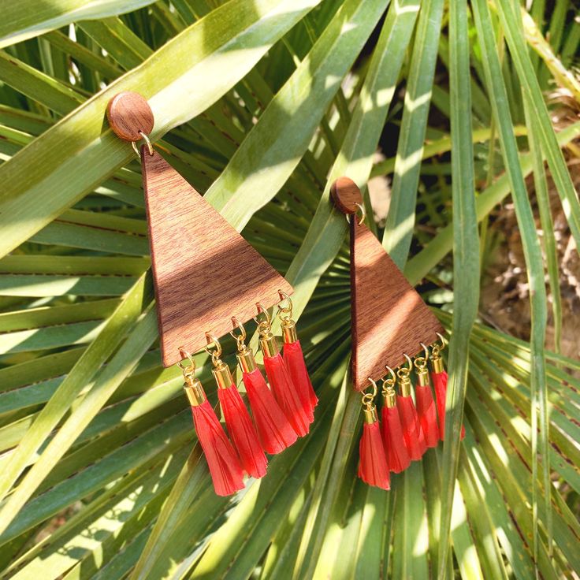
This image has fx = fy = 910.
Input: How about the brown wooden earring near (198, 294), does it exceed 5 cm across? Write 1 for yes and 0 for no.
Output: 0
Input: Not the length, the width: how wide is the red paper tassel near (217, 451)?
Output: 0.7 cm.
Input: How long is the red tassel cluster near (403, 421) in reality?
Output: 4.3 cm.
